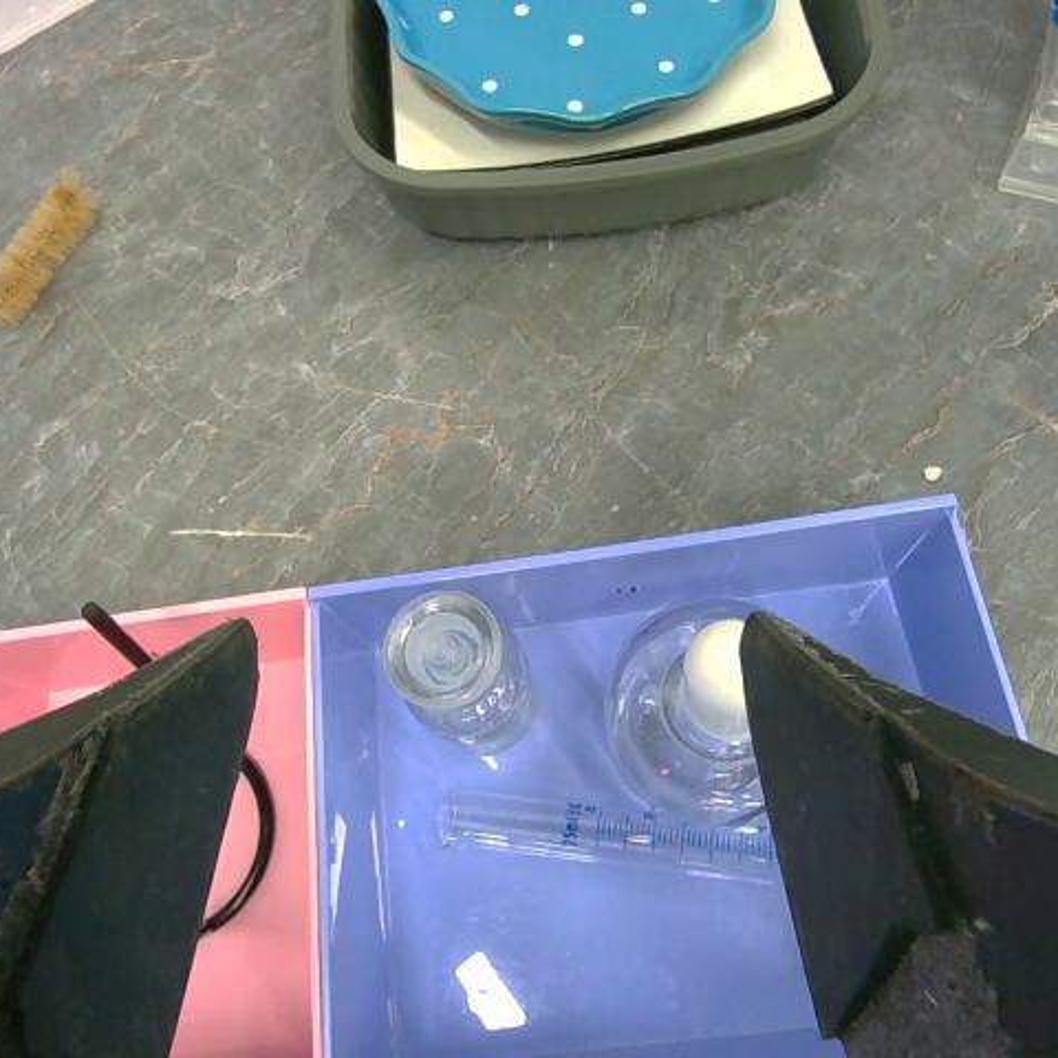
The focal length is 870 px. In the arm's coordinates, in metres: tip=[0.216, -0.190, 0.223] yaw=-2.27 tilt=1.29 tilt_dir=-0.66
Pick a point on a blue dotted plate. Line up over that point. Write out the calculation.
Blue dotted plate: at (552, 65)
Going straight down, the gripper lands at: (575, 787)
Gap right in the picture ≈ 0.003 m
Gap up in the picture ≈ 0.326 m
Picture right, in the arm's axes = (cos(yaw), sin(yaw)) = (cos(-2.27), sin(-2.27)) = (-0.644, -0.765)
Picture up, in the arm's axes = (-sin(yaw), cos(yaw)) = (0.765, -0.644)
Move = gap right × picture right + gap up × picture up = 0.003 × (-0.644, -0.765) + 0.326 × (0.765, -0.644) = (0.247, -0.212) m
New position = tip + move = (0.216, -0.190) + (0.247, -0.212) = (0.463, -0.402) m
Distance to move = √(0.247² + (-0.212)²) = 0.326 m
Lined up to begin with (within 0.02 m)? 0.326 ≥ 0.02, so no
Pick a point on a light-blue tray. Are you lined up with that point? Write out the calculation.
Light-blue tray: at (624, 959)
Going straight down, the gripper lands at: (575, 787)
Gap right in the picture ≈ 0.016 m
Gap up in the picture ≈ -0.062 m
Picture right, in the arm's axes = (cos(yaw), sin(yaw)) = (cos(-2.27), sin(-2.27)) = (-0.644, -0.765)
Picture up, in the arm's axes = (-sin(yaw), cos(yaw)) = (0.765, -0.644)
Move = gap right × picture right + gap up × picture up = 0.016 × (-0.644, -0.765) + (-0.062) × (0.765, -0.644) = (-0.058, 0.028) m
New position = tip + move = (0.216, -0.190) + (-0.058, 0.028) = (0.158, -0.162) m
Distance to move = √((-0.058)² + 0.028²) = 0.064 m
Lined up (within 0.02 m)? 0.064 ≥ 0.02, so no
